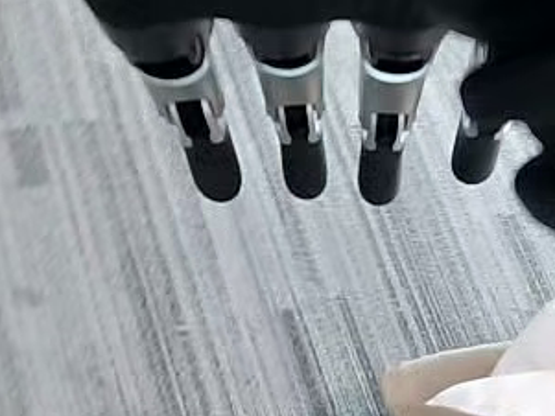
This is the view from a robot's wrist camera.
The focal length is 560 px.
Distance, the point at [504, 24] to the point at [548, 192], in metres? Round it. Approx. 0.02 metres.
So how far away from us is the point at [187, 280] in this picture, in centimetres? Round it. Approx. 60 centimetres.
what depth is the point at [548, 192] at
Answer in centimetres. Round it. Approx. 6 centimetres.
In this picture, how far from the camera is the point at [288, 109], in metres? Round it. Approx. 0.17 metres.
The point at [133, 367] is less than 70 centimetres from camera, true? Yes.
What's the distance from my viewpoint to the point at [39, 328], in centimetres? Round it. Approx. 55 centimetres.
